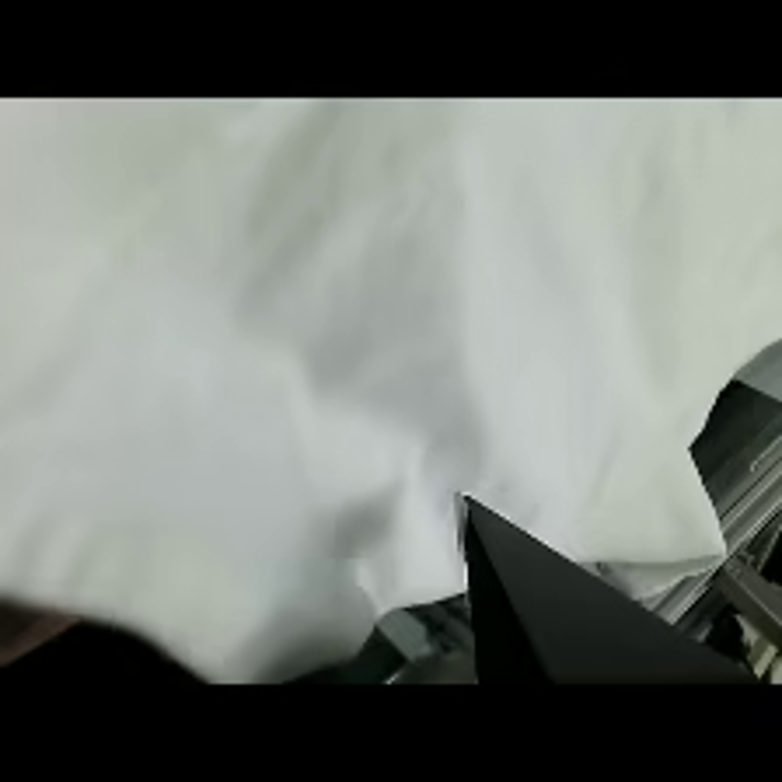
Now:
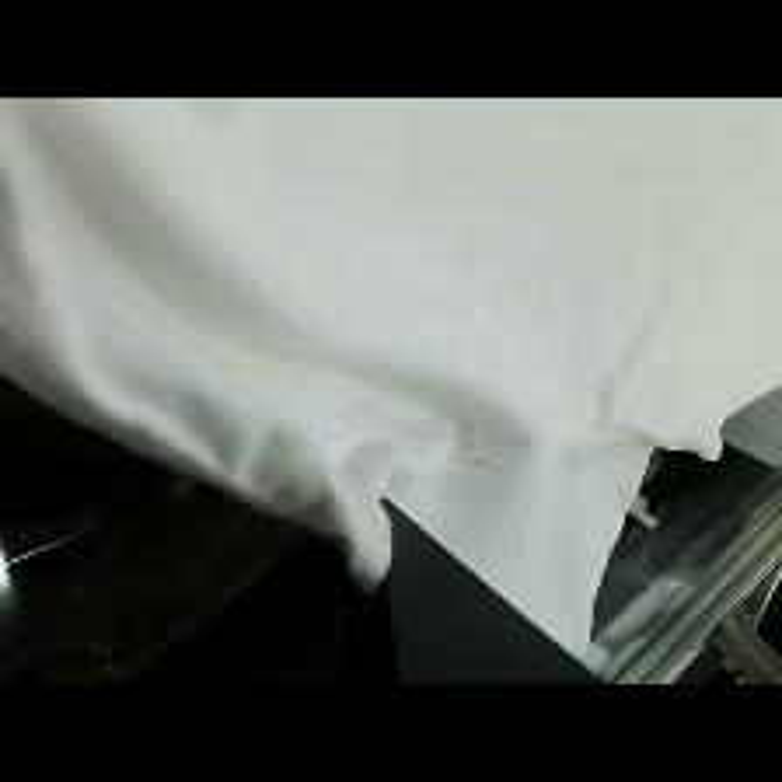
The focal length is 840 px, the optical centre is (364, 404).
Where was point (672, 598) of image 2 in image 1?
hidden
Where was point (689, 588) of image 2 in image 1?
hidden
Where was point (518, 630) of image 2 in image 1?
on the gripper
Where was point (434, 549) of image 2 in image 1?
on the gripper
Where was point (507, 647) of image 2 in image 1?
on the gripper
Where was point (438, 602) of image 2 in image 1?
on the gripper
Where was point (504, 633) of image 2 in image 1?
on the gripper
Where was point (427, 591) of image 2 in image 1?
on the gripper
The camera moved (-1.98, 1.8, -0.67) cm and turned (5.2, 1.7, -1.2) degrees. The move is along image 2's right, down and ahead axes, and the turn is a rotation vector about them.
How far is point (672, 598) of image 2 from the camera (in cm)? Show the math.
In image 1: hidden, so can't triangulate
Estimated depth ≈ 52.6 cm
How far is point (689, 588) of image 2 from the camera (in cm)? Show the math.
In image 1: hidden, so can't triangulate
Estimated depth ≈ 54.3 cm
